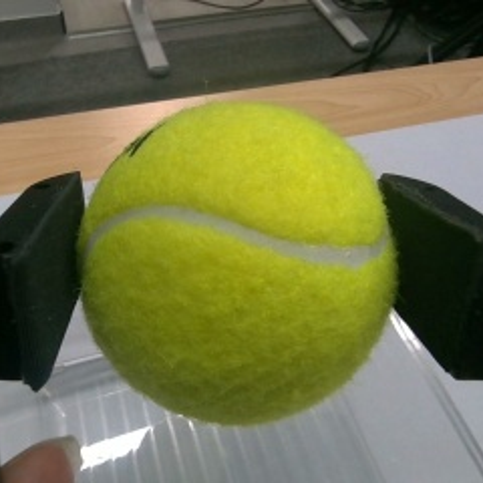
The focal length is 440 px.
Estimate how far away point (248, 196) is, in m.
0.077
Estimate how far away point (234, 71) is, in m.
1.532
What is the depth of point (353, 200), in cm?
8.4
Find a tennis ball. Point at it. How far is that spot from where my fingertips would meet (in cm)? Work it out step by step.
Where the fingertips would meet: pixel (220, 222), depth ≈ 10.8 cm
Tennis ball: pixel (234, 248), depth ≈ 7.6 cm
Forward = object depth - fingertip depth = 7.6 - 10.8 = -3.2 cm
Right of the fingertips ≈ 0.1 cm
Down from the fingertips ≈ 0.6 cm
Distance = √(forward² + right² + down²) = √((-3.2)² + 0.1² + 0.6²) = 3.3 cm
